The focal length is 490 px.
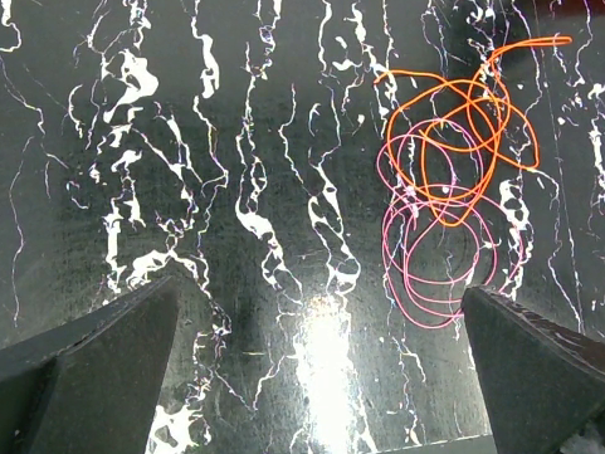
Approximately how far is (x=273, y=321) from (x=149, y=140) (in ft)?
0.529

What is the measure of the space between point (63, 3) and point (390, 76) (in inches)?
10.13

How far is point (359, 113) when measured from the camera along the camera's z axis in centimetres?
39.8

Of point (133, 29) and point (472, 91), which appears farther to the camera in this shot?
point (472, 91)

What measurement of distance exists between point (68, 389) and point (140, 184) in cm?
29.1

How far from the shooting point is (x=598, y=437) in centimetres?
7.7

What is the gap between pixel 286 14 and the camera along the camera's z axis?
0.402 metres

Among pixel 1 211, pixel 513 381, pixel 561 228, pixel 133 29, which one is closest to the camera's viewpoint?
pixel 513 381

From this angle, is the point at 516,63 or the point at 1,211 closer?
the point at 1,211

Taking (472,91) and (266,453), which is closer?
(266,453)

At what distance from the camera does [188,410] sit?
1.115 feet

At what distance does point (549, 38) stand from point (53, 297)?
467 millimetres

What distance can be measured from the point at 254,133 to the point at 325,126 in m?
0.056

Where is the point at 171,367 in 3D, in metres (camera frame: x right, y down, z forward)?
(-0.090, 0.097, 0.343)

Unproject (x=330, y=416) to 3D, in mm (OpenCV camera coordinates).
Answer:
(20, 138, 354)

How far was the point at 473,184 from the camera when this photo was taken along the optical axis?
404 millimetres

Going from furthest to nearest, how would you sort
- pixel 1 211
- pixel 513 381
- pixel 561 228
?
1. pixel 561 228
2. pixel 1 211
3. pixel 513 381

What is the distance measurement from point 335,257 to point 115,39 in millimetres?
233

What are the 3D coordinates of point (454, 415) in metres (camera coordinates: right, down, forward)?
(0.117, 0.145, 0.368)

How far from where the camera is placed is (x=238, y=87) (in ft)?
1.264

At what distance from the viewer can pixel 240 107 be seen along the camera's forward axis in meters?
0.383

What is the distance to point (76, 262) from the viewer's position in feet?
1.131

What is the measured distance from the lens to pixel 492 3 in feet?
1.440
